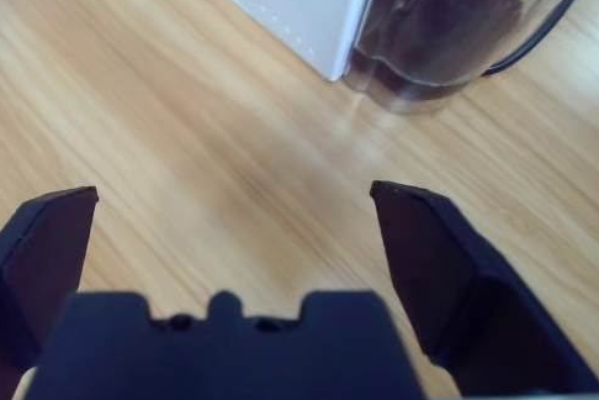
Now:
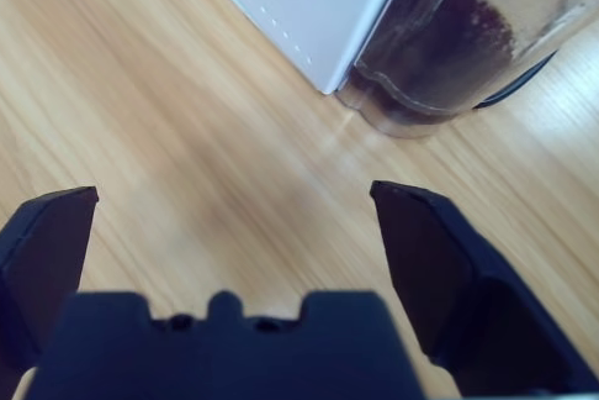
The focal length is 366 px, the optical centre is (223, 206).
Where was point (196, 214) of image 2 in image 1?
[221, 207]
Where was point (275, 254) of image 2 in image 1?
[297, 238]
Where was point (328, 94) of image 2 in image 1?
[335, 80]
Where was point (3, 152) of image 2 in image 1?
[49, 170]
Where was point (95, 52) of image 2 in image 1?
[116, 70]
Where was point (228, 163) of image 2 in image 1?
[246, 157]
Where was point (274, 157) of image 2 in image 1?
[288, 147]
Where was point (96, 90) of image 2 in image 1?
[121, 105]
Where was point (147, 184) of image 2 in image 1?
[174, 185]
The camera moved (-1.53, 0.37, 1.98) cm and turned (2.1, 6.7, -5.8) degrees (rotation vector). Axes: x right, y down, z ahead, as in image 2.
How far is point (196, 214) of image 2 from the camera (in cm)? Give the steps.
Match in image 1: (221, 207)
Lens distortion: small
Without the rotation = (221, 207) rotated by (-2.1, -6.7, 5.8) degrees = (177, 218)
Shift in x = 177 - 196 = -19 px
Pixels from centre = 177 - 223 = -46 px
Depth = (focal length * move right - pixels from centre * move ahead) / shift = (366 * (-1.53) - (-46) * 1.98) / (-19) = (-559.98 - (-91.08)) / (-19) = -468.9 / (-19) = 24.7 cm
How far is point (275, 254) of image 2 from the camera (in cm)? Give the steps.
Match in image 1: (297, 238)
Lens distortion: small
Without the rotation = (297, 238) rotated by (-2.1, -6.7, 5.8) degrees = (249, 256)
Shift in x = 249 - 275 = -26 px
Pixels from centre = 249 - 223 = 26 px
Depth = (focal length * move right - pixels from centre * move ahead) / shift = (366 * (-1.53) - 26 * 1.98) / (-26) = (-559.98 - 51.48) / (-26) = -611.46 / (-26) = 23.5 cm
